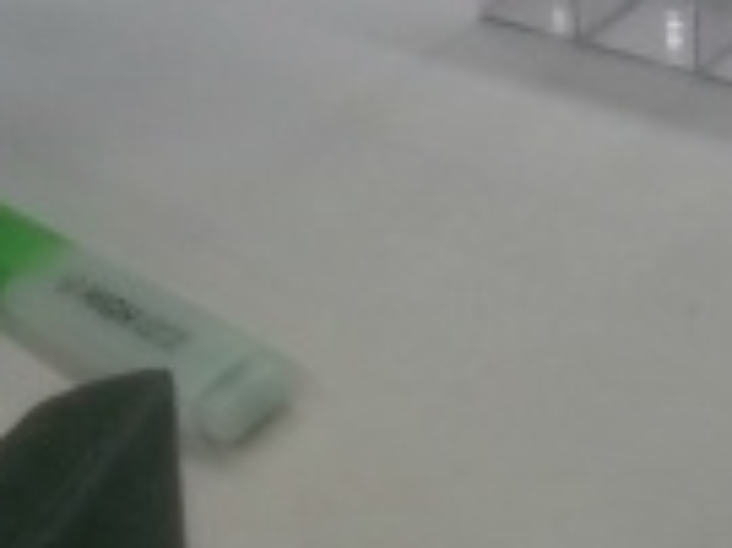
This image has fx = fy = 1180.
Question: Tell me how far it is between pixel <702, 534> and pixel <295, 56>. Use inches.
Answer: Around 8.9 inches

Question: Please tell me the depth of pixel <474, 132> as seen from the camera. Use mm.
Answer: Around 329 millimeters

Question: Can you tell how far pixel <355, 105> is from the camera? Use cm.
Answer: Around 35.3 centimeters

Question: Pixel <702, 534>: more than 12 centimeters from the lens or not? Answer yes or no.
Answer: Yes

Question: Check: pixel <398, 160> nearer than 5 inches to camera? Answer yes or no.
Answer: No

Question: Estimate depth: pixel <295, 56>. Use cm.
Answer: Around 38.4 centimeters

